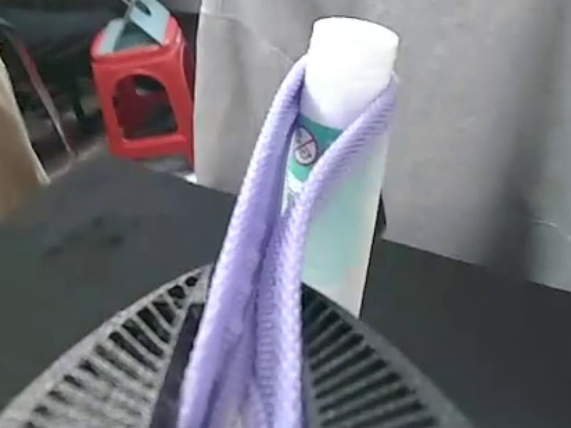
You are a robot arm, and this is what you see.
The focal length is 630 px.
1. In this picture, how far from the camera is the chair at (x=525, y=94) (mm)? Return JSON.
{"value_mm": 577}
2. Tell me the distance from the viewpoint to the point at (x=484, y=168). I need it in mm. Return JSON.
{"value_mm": 630}
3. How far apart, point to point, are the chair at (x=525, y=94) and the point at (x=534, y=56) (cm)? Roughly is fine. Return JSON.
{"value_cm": 4}
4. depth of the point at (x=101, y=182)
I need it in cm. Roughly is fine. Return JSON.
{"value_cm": 80}
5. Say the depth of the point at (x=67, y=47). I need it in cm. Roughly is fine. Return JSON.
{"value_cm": 193}
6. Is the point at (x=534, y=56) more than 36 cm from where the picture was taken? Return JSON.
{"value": true}
